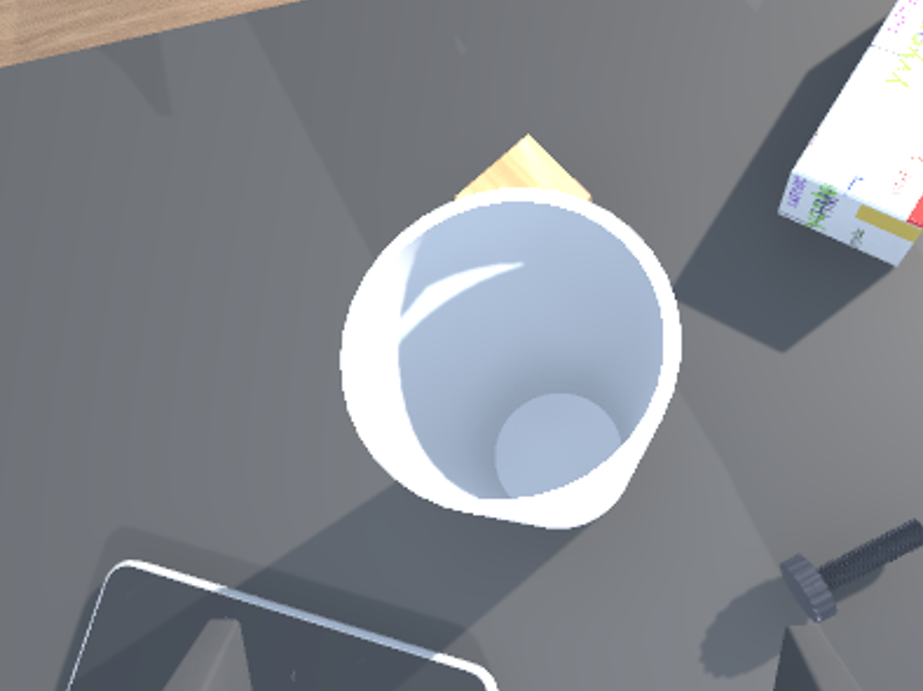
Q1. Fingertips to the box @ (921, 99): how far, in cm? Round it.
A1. 21

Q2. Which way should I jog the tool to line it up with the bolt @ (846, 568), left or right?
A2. right

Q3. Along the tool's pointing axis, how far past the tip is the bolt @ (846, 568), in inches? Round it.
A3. 3

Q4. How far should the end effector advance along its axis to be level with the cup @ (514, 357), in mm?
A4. 105

